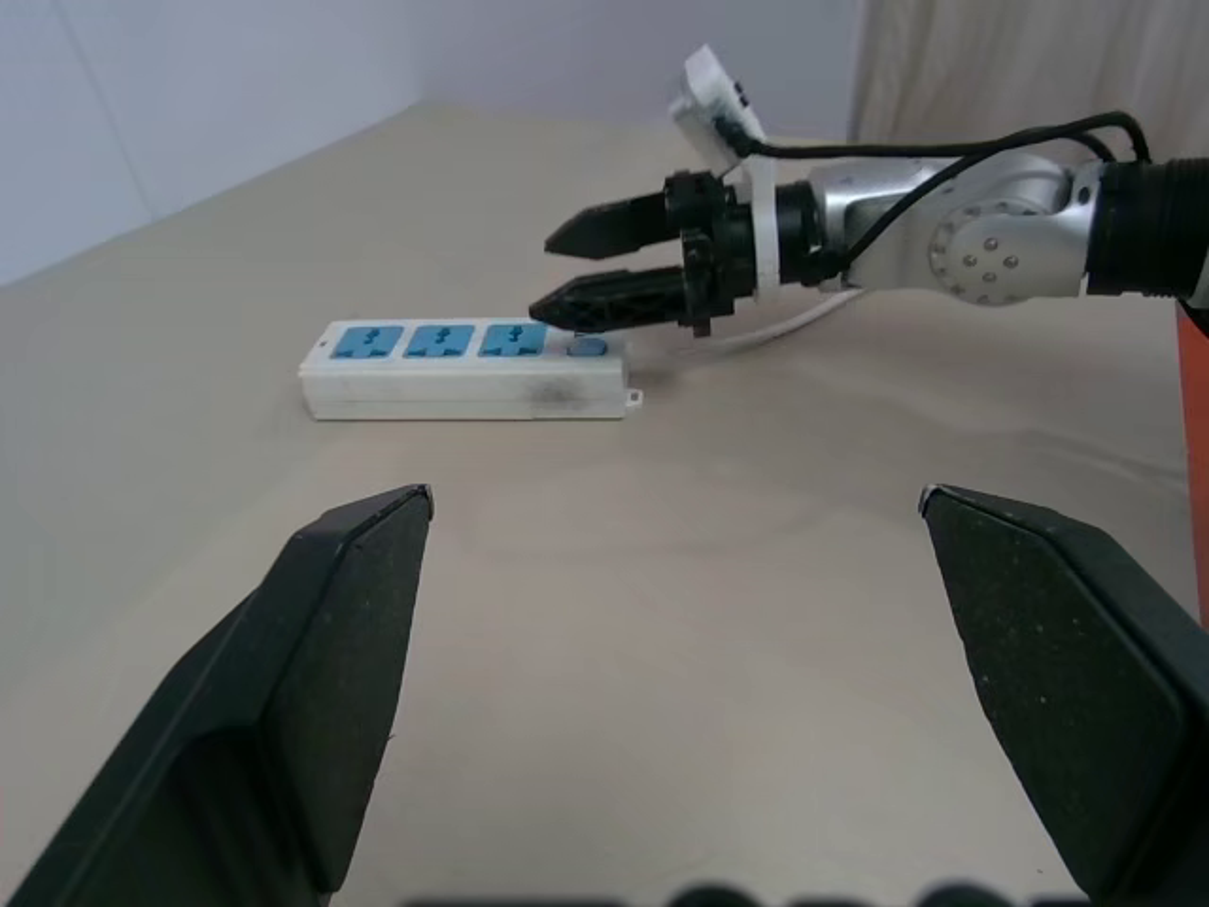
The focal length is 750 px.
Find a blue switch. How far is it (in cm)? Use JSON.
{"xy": [363, 341], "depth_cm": 41.1}
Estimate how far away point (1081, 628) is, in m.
0.070
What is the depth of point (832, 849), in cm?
22.3
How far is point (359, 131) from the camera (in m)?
0.842
